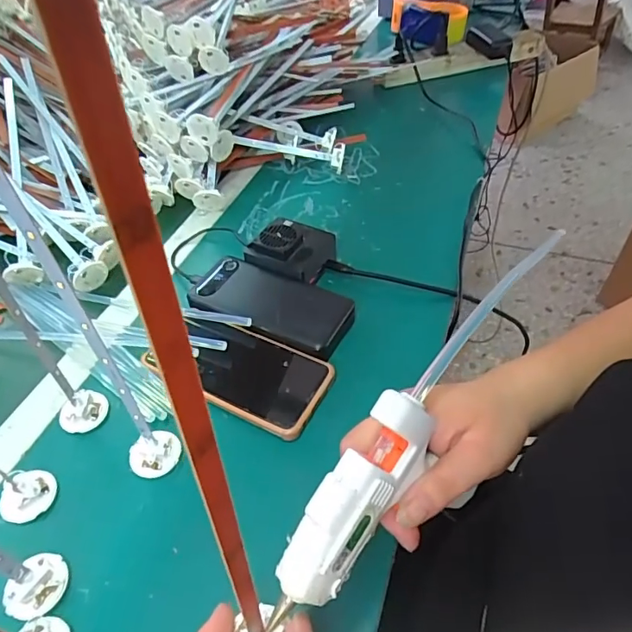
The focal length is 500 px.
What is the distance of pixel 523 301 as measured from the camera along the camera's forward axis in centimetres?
148.1

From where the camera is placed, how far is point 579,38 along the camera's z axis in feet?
7.14

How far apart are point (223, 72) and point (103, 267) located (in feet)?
0.97

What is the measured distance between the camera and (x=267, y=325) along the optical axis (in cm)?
45.3

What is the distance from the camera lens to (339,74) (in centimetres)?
73.6

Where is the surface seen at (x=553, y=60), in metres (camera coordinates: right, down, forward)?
(0.931, -1.002, 1.942)

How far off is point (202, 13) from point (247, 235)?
37.2cm

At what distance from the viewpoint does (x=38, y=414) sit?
424mm

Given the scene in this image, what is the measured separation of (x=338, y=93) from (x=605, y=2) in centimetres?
210.2

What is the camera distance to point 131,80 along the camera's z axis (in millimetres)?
603

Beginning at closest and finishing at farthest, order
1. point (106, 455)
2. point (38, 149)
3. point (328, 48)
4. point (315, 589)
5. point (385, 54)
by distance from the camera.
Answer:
point (315, 589) < point (106, 455) < point (38, 149) < point (328, 48) < point (385, 54)

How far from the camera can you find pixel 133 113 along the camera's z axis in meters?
0.60

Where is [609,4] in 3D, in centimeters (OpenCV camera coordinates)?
(126.6, -134.0, 213.6)

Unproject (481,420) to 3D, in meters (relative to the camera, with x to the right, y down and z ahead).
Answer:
(0.093, 0.059, 0.280)

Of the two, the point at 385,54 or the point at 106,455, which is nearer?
the point at 106,455

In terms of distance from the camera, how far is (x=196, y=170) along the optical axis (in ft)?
2.03

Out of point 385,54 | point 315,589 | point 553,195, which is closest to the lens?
point 315,589

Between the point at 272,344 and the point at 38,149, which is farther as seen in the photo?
the point at 38,149

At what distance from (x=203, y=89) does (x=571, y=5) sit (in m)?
2.29

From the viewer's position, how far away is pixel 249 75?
0.64 m

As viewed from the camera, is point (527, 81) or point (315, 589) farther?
point (527, 81)

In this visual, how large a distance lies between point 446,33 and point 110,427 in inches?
34.21

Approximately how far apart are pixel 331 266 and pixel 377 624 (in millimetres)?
330
